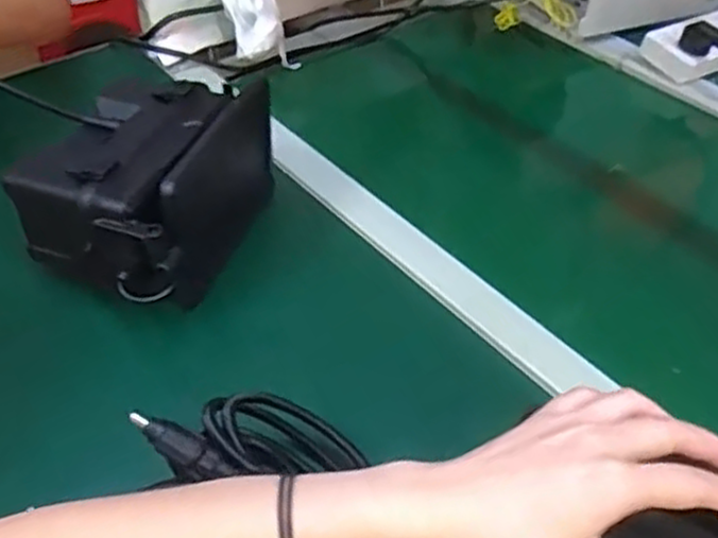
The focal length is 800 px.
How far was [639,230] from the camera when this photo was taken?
0.945m

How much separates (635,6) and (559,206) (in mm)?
250

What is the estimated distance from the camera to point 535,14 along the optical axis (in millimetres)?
980

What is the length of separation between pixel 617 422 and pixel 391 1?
0.822 metres

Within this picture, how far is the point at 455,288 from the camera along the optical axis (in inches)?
25.38

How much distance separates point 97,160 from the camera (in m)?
0.572

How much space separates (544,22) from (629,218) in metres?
0.264

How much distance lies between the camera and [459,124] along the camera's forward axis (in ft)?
3.631

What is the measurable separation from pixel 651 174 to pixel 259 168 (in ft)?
1.915

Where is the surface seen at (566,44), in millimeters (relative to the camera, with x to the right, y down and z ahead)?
(250, -272, 965)

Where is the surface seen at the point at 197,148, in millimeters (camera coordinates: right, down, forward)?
(-117, -87, 575)

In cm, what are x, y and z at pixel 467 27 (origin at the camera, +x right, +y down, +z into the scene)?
(14.7, -32.8, 108.2)

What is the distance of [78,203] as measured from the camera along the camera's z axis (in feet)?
1.826

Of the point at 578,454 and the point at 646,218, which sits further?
the point at 646,218

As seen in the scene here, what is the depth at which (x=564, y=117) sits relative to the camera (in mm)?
1003

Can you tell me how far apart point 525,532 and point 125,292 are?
0.338 metres

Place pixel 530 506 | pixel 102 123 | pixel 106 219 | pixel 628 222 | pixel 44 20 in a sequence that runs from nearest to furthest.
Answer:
pixel 530 506
pixel 106 219
pixel 102 123
pixel 44 20
pixel 628 222

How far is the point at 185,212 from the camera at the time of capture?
1.863 ft

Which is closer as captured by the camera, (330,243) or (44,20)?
(330,243)

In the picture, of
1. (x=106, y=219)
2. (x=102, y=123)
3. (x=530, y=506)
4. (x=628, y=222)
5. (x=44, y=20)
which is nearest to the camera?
(x=530, y=506)

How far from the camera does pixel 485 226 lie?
1.034m

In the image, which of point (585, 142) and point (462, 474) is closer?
point (462, 474)

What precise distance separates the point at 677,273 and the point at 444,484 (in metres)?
0.664
